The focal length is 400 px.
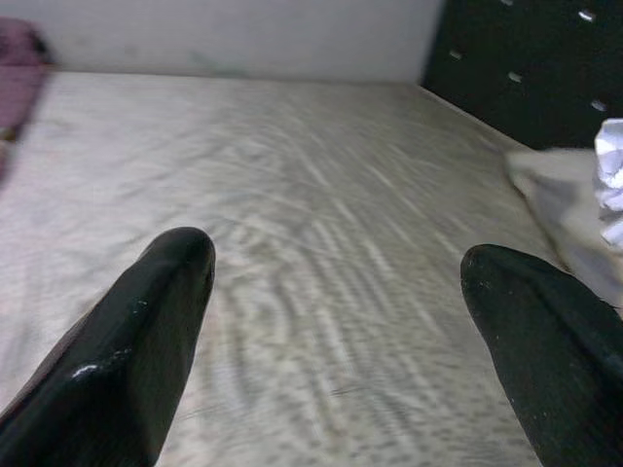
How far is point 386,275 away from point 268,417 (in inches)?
11.05

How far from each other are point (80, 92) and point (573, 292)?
3.776 feet

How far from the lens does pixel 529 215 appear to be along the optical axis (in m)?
0.830

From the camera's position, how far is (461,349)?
1.640 ft

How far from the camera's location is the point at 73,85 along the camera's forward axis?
1.001 m

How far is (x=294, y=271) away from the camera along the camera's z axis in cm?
57.2

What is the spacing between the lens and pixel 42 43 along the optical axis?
3.347ft

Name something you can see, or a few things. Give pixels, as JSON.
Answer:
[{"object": "wrapper", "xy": [611, 176]}]

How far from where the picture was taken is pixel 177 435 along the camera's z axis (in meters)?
0.370

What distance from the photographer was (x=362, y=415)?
410mm

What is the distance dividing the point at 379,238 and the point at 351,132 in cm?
46.0

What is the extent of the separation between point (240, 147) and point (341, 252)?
388 millimetres

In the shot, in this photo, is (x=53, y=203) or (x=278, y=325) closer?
(x=278, y=325)

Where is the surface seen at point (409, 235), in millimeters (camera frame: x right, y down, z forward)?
(169, 1, 692)

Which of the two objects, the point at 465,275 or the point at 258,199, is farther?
the point at 258,199

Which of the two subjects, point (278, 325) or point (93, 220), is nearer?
point (278, 325)

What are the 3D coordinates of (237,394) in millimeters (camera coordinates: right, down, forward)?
(-79, 166, 411)

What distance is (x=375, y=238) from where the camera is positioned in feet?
2.192
